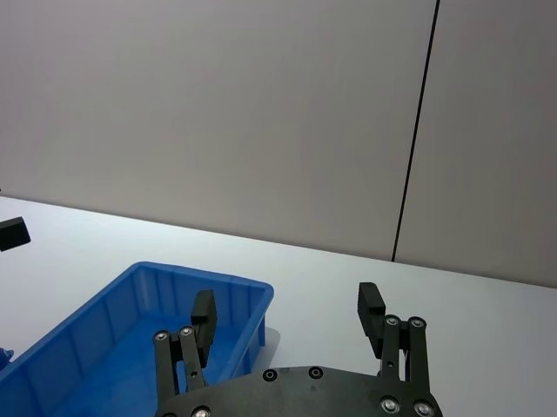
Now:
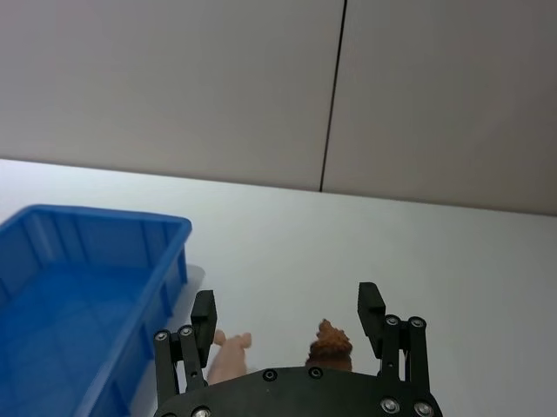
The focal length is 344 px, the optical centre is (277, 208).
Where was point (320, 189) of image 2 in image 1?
[393, 259]
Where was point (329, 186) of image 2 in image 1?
[401, 256]
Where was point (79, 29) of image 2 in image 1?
[187, 114]
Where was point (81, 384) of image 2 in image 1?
out of view
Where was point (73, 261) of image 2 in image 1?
[165, 315]
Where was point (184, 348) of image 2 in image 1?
on the gripper
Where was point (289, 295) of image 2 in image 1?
[363, 369]
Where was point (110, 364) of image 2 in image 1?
out of view
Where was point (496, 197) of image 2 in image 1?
out of view
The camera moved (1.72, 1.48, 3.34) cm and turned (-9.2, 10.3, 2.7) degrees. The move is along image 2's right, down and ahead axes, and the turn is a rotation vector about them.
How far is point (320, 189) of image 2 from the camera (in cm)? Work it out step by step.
In image 1: (393, 259)
Lens distortion: small
With the camera's turn undone = (393, 259) rotated by (9.2, -10.3, -2.7) degrees = (327, 198)
Shift in y = 198 - 189 = 9 px, too small to triangulate
Estimated depth: about 57.4 cm
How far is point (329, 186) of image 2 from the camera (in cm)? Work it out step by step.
In image 1: (401, 256)
Lens distortion: small
With the camera's turn undone = (401, 256) rotated by (9.2, -10.3, -2.7) degrees = (335, 195)
Shift in y = 195 - 186 = 9 px, too small to triangulate
Estimated depth: about 56.7 cm
